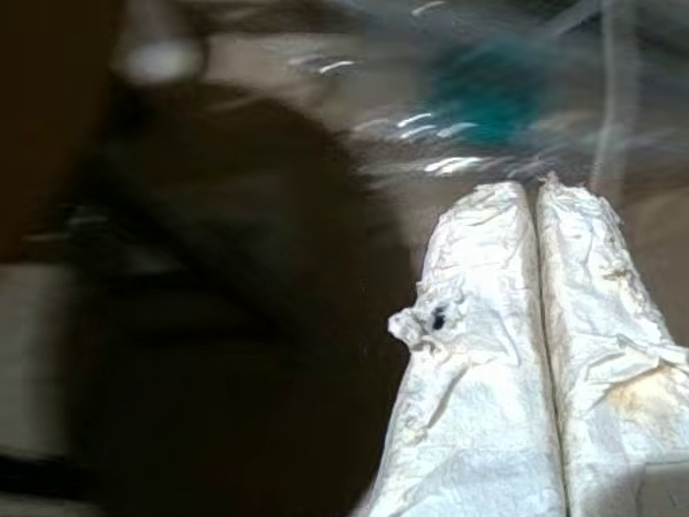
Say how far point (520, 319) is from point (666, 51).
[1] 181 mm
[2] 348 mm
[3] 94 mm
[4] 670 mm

4

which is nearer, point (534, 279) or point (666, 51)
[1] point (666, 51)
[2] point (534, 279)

2

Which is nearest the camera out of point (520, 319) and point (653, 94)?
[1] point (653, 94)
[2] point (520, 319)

2

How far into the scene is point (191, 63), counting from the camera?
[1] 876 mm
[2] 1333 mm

1

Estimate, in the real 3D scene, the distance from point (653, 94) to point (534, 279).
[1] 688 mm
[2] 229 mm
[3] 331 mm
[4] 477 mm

1

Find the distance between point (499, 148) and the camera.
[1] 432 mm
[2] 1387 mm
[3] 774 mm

3

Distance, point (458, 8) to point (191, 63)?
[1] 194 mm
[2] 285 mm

2

